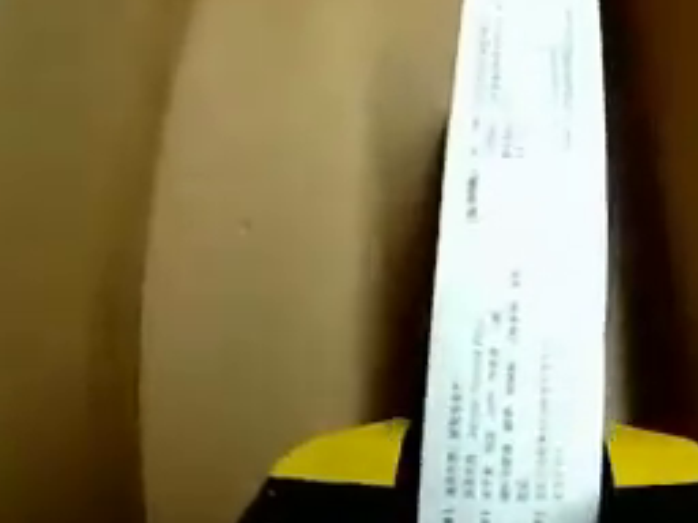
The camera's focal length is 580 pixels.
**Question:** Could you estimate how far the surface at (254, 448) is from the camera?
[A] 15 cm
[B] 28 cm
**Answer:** A

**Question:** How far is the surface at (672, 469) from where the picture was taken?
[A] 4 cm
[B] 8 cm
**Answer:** B

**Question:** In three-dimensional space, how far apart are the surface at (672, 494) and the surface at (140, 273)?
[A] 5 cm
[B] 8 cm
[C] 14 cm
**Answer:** C

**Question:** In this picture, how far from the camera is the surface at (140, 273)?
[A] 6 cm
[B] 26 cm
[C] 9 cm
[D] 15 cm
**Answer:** D

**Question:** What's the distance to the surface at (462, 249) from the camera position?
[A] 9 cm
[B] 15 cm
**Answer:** A

